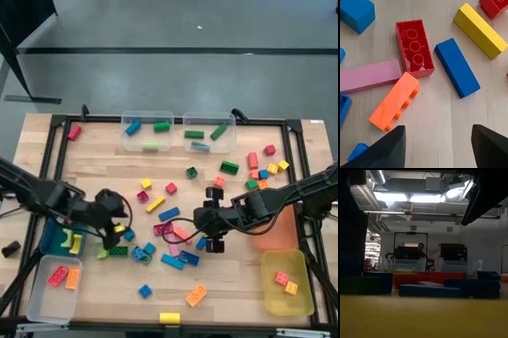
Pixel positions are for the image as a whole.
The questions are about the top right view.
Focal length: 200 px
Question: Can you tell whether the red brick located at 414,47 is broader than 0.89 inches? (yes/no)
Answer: Yes.

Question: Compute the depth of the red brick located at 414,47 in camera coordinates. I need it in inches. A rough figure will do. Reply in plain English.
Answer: Looks like 9 inches.

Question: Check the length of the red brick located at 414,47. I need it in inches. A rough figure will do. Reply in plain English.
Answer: Approximately 3 inches.

